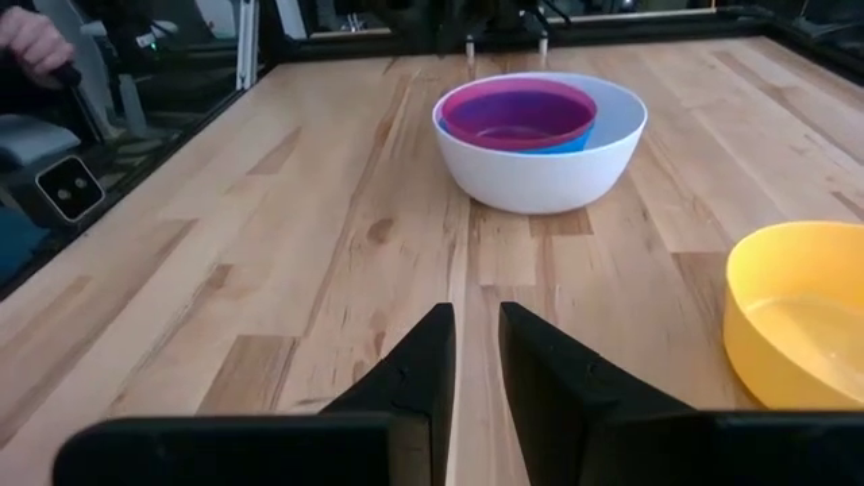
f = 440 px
### If a crop mistakenly cut the part of the yellow bowl @ (x=793, y=321) out of the photo, which half was kept, right or left?
left

### Would the yellow bowl @ (x=793, y=321) be cut away before the middle if you cropped the photo bit by bit from its right side?
yes

